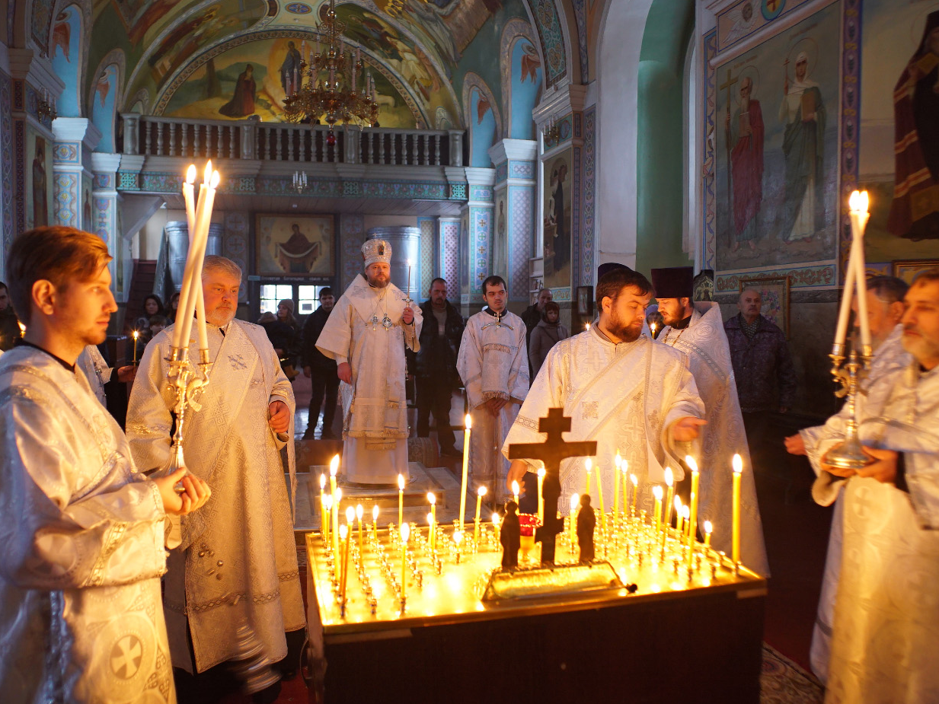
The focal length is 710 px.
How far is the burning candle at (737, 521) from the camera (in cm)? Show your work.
Endpoints: (737, 453), (737, 574)
True size ≈ 30.7 cm
Apparent size = 574 − 453 = 121 px
Depth = focal length × true size ÷ apparent size = 710 × 30.7 ÷ 121 = 180.1 cm
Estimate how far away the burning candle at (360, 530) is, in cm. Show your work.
Endpoints: (359, 503), (359, 551)
True size ≈ 14.1 cm
Apparent size = 551 − 503 = 48 px
Depth = focal length × true size ÷ apparent size = 710 × 14.1 ÷ 48 = 208.6 cm
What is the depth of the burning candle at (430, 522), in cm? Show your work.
Endpoints: (431, 491), (432, 551)
True size ≈ 16.6 cm
Apparent size = √((432 − 431)² + (551 − 491)²) = 60 px
Depth = focal length × true size ÷ apparent size = 710 × 16.6 ÷ 60 = 196.4 cm
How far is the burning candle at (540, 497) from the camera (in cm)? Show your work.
Endpoints: (541, 462), (541, 525)
True size ≈ 17.8 cm
Apparent size = 525 − 462 = 63 px
Depth = focal length × true size ÷ apparent size = 710 × 17.8 ÷ 63 = 200.6 cm
